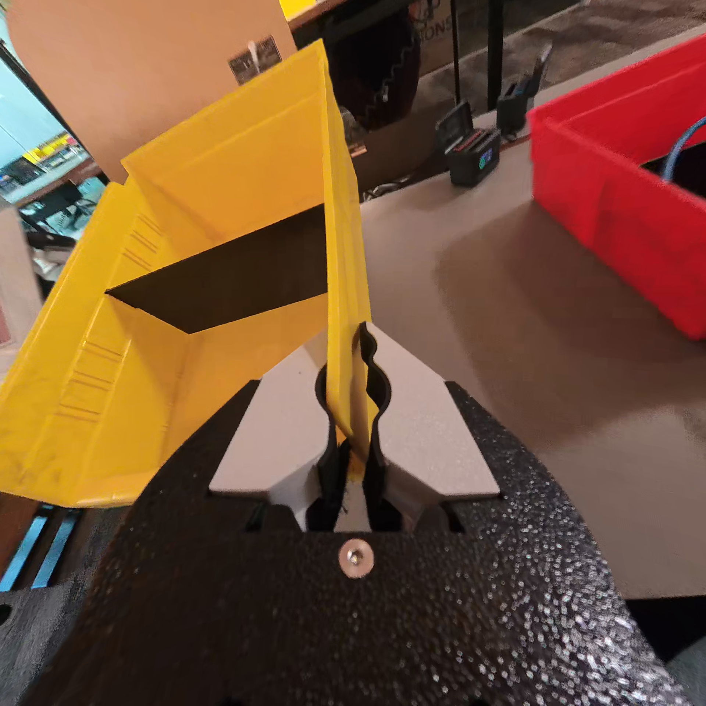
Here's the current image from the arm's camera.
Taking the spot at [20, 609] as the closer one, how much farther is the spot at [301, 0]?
about 12.0 in
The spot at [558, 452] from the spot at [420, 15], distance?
about 165.4 in
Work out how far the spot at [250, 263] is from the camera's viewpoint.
about 8.3 in
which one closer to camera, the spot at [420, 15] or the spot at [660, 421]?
the spot at [660, 421]
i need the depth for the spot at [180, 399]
about 9.8 in
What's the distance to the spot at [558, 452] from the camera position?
about 8.8 in
